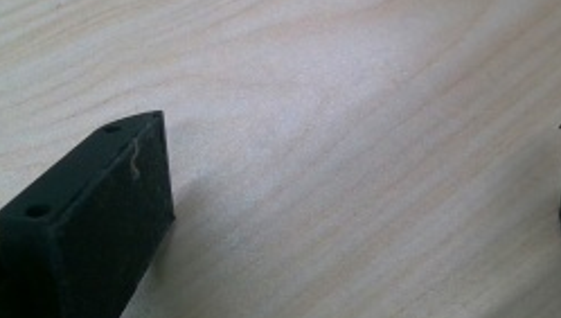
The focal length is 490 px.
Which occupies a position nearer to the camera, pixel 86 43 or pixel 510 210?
pixel 510 210

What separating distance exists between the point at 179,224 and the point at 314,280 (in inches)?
1.17

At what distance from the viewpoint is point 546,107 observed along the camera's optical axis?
106 mm

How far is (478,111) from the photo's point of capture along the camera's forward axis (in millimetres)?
107

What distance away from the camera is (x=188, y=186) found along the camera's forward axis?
0.349 ft

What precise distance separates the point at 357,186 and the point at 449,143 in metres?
0.023

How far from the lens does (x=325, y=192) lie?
0.103 metres

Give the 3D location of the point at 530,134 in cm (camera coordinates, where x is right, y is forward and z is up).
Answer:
(5.6, 10.4, 0.5)

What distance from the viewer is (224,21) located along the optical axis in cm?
12.3

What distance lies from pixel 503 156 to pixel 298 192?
0.045 metres

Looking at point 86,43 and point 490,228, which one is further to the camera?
point 86,43

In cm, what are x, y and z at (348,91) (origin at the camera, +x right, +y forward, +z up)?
(1.6, 11.2, 1.6)

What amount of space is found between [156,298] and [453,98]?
76 millimetres

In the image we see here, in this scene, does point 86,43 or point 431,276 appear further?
point 86,43

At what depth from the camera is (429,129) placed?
0.350 ft

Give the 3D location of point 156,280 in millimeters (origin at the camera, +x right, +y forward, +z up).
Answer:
(-24, 99, -23)

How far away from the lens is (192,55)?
4.72 inches

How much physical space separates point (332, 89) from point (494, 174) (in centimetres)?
4.1

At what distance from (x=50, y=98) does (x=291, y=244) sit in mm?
67

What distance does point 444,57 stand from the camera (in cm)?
11.4

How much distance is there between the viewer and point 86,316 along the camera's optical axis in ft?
0.229
